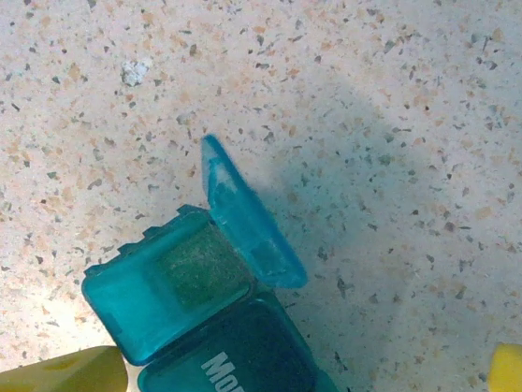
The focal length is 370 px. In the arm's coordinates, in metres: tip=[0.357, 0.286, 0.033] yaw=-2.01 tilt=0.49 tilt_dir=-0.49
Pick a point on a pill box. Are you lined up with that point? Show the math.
Pill box: at (117, 304)
Going straight down, the gripper lands at: (306, 364)
Offset right in the image: about -0.045 m
Offset up in the image: about 0.016 m
Image right, in the arm's axes = (cos(yaw), sin(yaw)) = (cos(-2.01), sin(-2.01)) = (-0.425, -0.905)
Image up, in the arm's axes = (-sin(yaw), cos(yaw)) = (0.905, -0.425)
Move = offset right * image right + offset up * image up = -0.045 * (-0.425, -0.905) + 0.016 * (0.905, -0.425) = (0.034, 0.034) m
Target = tip + move = (0.357, 0.286) + (0.034, 0.034) = (0.391, 0.320) m
Length of the move = sqrt(0.034^2 + 0.034^2) = 0.048 m
Lined up (within 0.02 m)? 0.048 >= 0.02, so no
